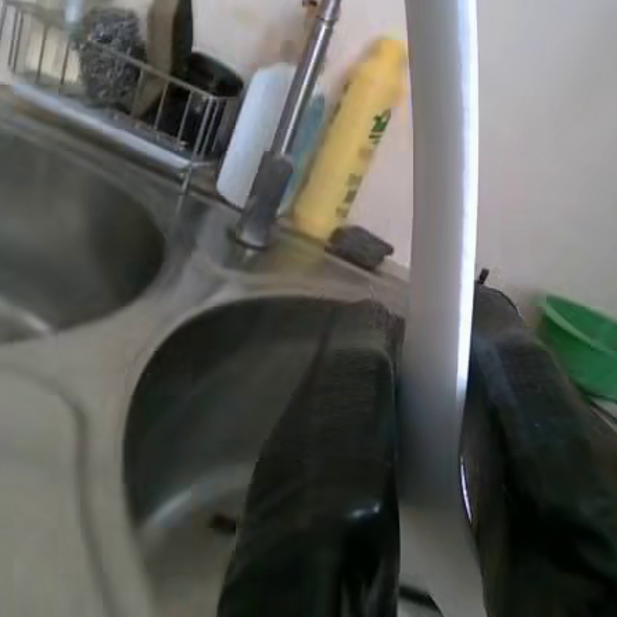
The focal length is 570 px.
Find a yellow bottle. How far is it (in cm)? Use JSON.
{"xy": [348, 125], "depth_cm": 49.4}
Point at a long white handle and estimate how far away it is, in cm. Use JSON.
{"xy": [437, 160], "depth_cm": 7.2}
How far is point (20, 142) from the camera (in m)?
0.469
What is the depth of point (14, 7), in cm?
54.4
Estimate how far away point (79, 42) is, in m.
0.491
